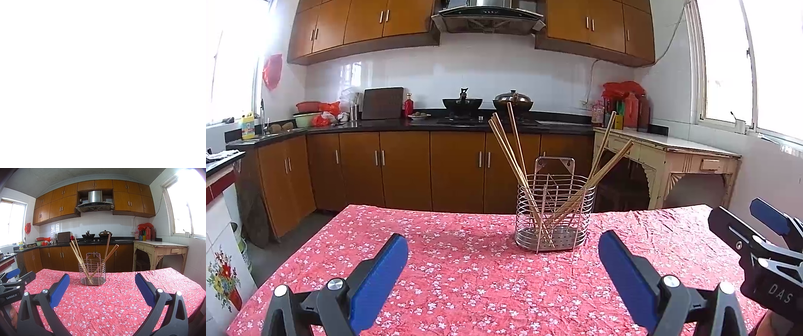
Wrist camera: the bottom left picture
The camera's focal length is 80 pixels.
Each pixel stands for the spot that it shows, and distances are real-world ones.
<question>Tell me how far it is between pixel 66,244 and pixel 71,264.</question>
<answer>0.44m</answer>
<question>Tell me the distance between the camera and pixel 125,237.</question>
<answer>2.04m</answer>
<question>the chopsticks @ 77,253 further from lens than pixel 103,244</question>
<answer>no</answer>
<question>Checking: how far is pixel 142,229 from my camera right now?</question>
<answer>1.81m</answer>
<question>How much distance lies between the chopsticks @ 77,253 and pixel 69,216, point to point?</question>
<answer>1.80m</answer>
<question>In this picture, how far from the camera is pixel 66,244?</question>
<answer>1.56m</answer>
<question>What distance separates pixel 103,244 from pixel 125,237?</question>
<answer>0.81m</answer>
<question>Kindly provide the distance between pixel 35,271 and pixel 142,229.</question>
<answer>2.92m</answer>
